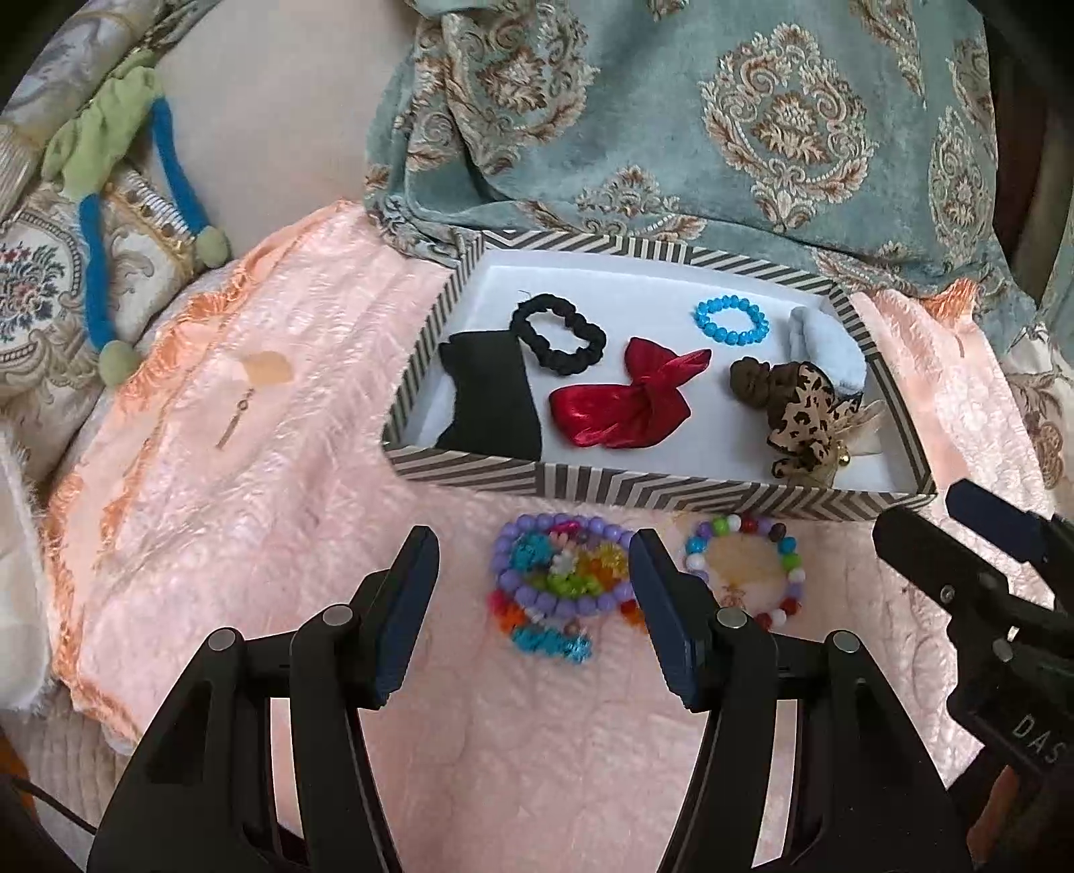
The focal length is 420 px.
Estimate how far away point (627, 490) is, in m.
0.19
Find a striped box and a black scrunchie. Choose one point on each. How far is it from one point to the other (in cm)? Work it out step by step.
Striped box: at (419, 465), depth ≈ 20.3 cm
Black scrunchie: at (564, 364), depth ≈ 25.2 cm
Offset in the image plane ≈ 9.7 cm
Depth offset = 25.2 - 20.3 = 4.9 cm
Total distance = sqrt(offset in the image plane^2 + depth offset^2) = sqrt(9.7^2 + 4.9^2) = 10.9 cm
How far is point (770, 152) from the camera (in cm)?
30.4
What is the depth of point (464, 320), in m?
0.30
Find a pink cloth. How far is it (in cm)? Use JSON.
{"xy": [509, 759], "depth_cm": 13.6}
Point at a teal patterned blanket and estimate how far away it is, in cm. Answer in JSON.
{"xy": [807, 134], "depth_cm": 27.7}
